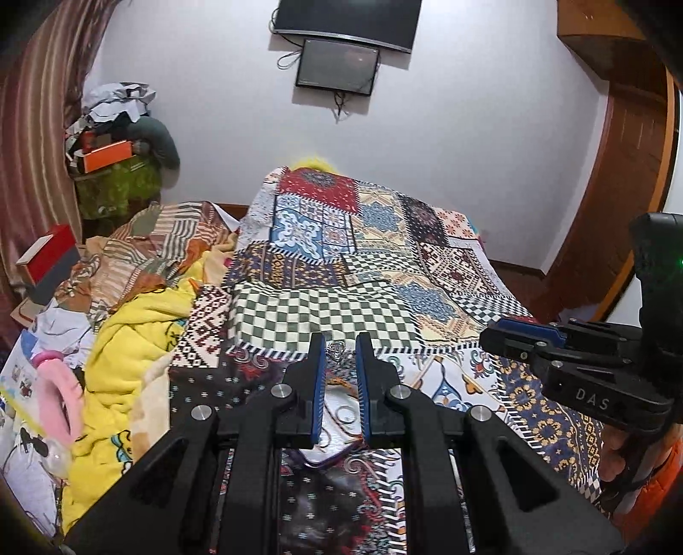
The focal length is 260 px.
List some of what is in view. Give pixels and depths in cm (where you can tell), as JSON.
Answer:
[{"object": "red box", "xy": [51, 256]}, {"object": "wooden door", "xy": [619, 179]}, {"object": "yellow blanket", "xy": [128, 333], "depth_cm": 30.2}, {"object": "orange box", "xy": [107, 156]}]

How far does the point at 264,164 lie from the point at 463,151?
120.6 cm

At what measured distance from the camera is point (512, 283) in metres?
1.811

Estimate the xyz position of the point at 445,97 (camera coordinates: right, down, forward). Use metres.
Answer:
(0.592, -1.021, 1.174)

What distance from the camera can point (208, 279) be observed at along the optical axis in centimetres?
48.8

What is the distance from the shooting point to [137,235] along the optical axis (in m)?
0.743

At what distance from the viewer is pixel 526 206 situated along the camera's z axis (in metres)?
1.597

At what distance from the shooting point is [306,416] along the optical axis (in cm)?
7.2

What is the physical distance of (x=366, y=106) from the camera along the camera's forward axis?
122.0 centimetres

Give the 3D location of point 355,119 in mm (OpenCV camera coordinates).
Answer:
(73, -855, 1264)

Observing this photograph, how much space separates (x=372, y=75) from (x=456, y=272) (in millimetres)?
1096

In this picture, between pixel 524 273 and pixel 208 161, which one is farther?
pixel 524 273

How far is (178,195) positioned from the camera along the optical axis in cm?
142.5

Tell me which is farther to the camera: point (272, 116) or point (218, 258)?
point (272, 116)

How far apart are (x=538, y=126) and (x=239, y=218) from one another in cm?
195.0

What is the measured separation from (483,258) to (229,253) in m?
0.747

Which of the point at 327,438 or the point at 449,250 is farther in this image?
the point at 449,250

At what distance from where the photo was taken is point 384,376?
3.53 inches
